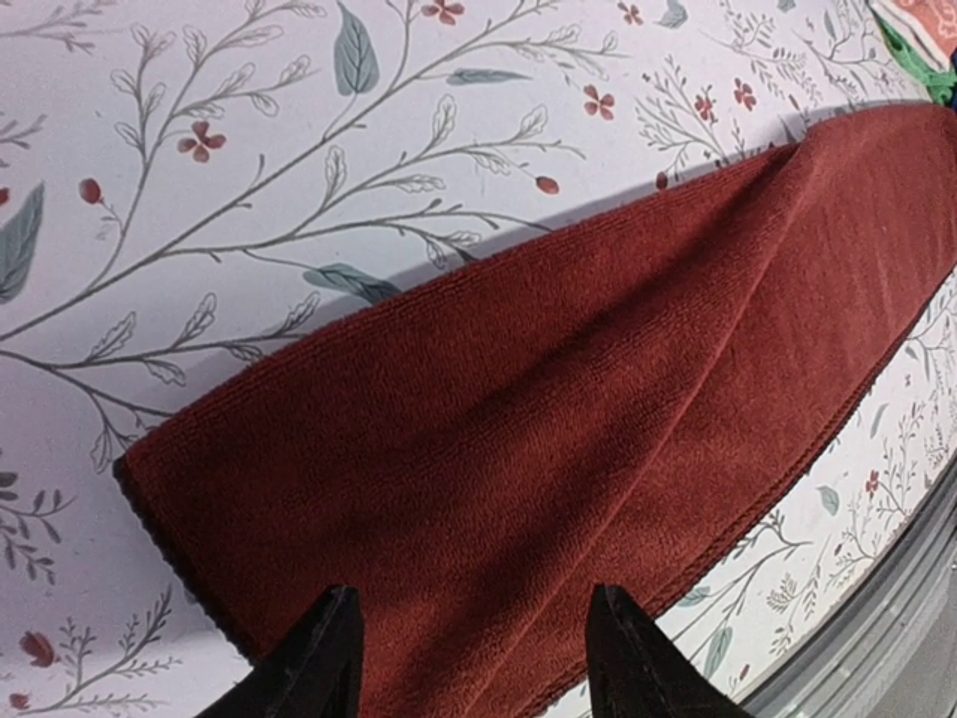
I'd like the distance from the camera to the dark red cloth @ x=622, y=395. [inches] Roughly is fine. 6
